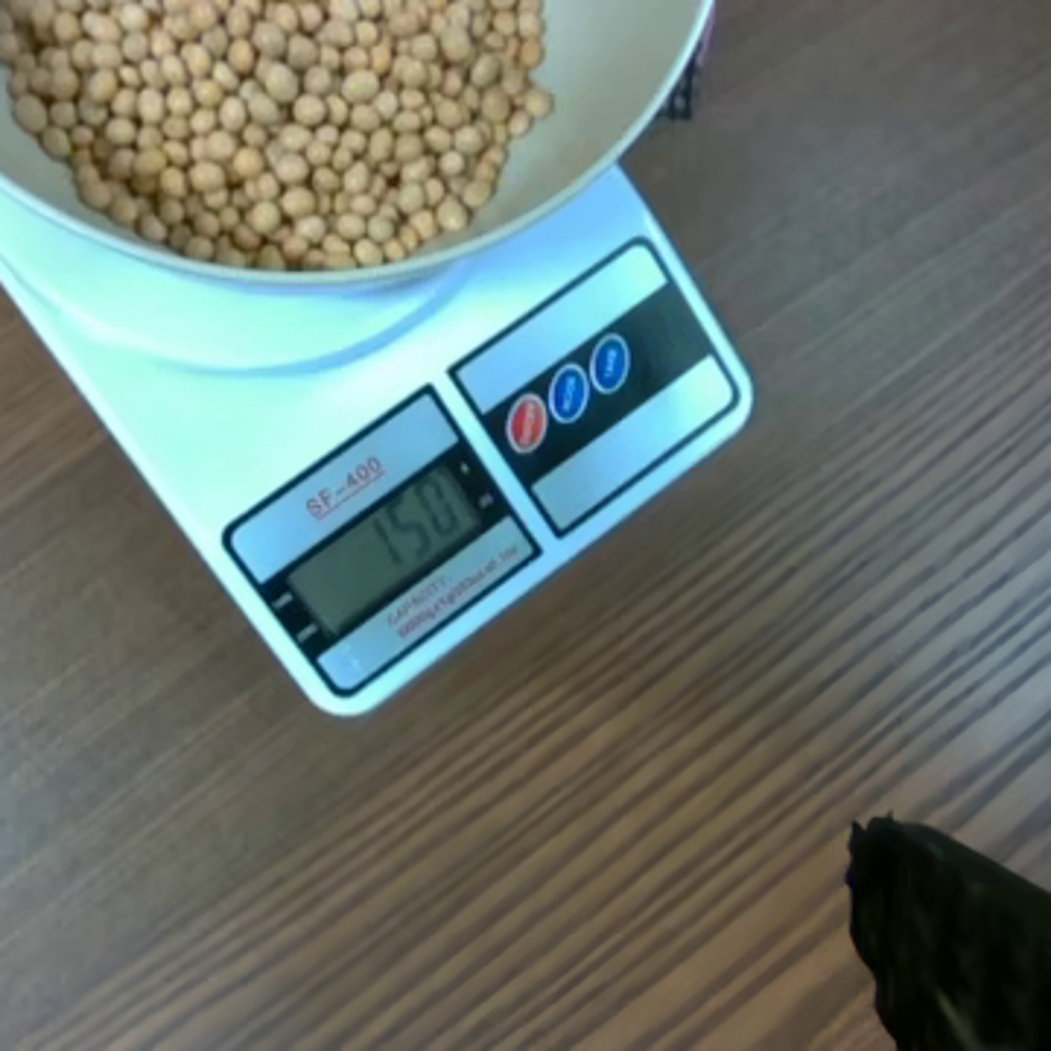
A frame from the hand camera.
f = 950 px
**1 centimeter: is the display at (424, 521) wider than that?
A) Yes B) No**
A

